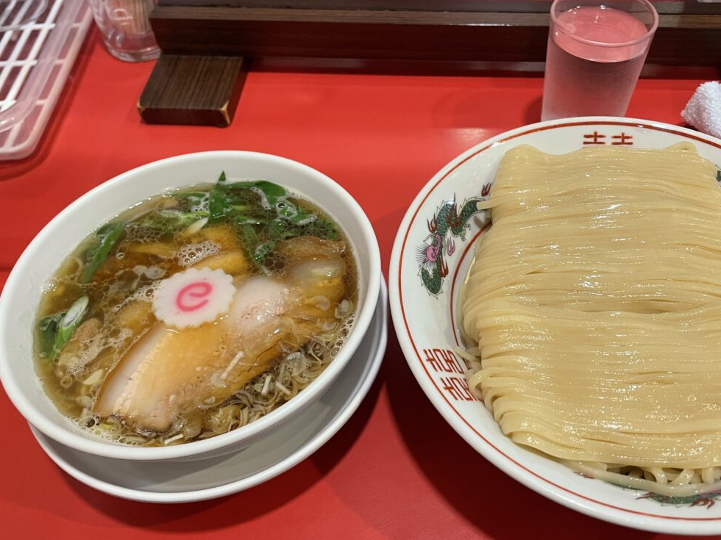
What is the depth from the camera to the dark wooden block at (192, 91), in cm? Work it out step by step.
Edges: (141, 92), (241, 92)
Actual size parallel to the image plane ≈ 7.8 cm
Apparent size = 241 - 141 = 100 px
Focal length ≈ 670 px
Distance from the camera = focal length × actual size / apparent size = 670 × 7.8 / 100 = 52.3 cm
